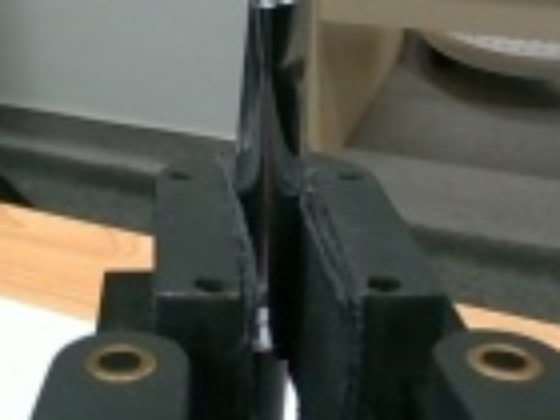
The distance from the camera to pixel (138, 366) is 72 millimetres.
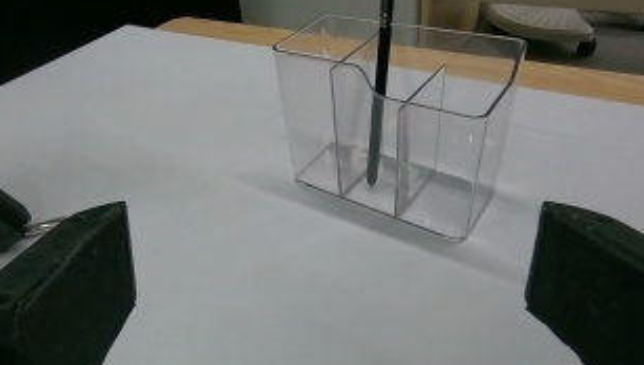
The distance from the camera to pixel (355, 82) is 246 millimetres.
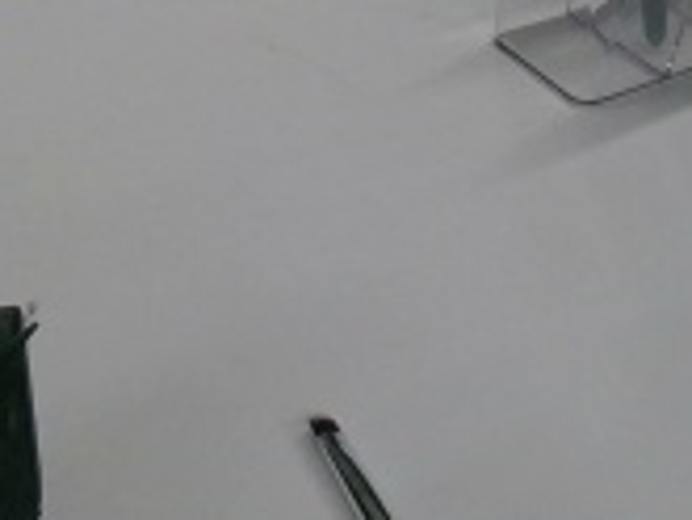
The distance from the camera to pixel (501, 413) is 240 millimetres.
